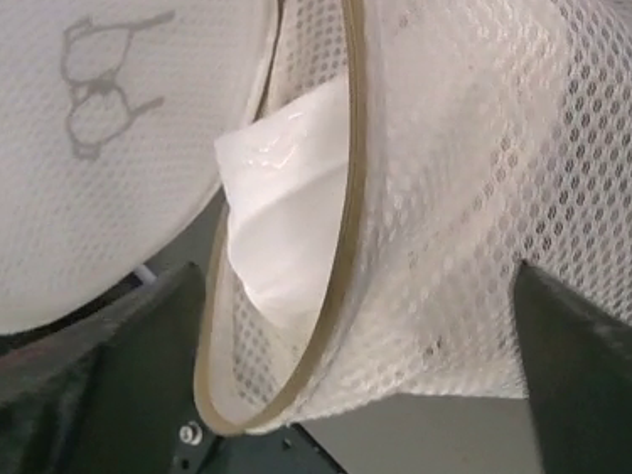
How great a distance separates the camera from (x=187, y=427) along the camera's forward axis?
0.391ft

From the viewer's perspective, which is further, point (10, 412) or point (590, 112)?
point (590, 112)

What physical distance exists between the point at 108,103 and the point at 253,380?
8.6cm

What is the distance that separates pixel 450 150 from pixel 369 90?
0.03 metres

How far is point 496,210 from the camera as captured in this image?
162mm

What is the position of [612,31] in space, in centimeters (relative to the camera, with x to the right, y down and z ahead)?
(8.0, -5.5, 16.8)

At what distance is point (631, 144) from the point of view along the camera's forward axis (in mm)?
169

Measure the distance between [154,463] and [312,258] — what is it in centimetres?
8.0

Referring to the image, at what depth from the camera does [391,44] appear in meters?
0.15

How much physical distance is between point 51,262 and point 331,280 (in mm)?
92

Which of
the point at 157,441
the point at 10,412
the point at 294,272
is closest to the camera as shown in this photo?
the point at 10,412

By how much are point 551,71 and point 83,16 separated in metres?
0.12

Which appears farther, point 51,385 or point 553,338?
point 553,338

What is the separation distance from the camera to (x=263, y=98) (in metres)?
0.21

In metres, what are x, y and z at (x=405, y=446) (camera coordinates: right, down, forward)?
(0.044, 0.102, 0.328)

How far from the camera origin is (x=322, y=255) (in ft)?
0.56

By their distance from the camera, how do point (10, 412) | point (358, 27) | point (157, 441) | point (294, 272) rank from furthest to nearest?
point (294, 272)
point (358, 27)
point (157, 441)
point (10, 412)

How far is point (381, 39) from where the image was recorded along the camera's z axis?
0.15 m

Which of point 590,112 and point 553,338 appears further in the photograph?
point 590,112

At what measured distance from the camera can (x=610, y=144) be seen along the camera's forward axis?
167 millimetres

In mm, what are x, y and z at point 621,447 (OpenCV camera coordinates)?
(34, 23, 72)

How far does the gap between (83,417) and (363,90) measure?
0.305 feet

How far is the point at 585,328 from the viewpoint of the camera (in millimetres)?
100
